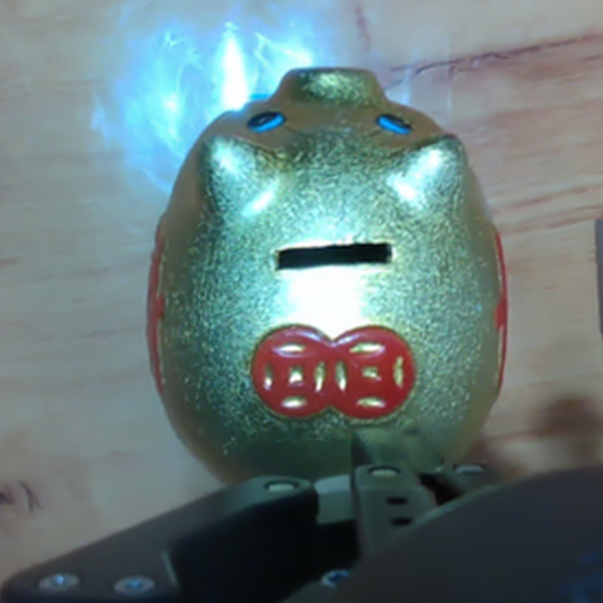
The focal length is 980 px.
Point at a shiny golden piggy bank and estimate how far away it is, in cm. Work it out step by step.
Location: (327, 303)
Edge pixels: (150, 281), (502, 263)
Size in pixels = sqrt((502 - 150)**2 + (281 - 263)**2) = 352 px
Physical size ~ 12.1 cm
Depth = focal length * physical size / size in pixels = 980 * 12.1 / 352 = 33.7 cm
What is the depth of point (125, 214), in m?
0.432
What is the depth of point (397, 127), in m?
0.345
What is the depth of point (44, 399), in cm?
43.1
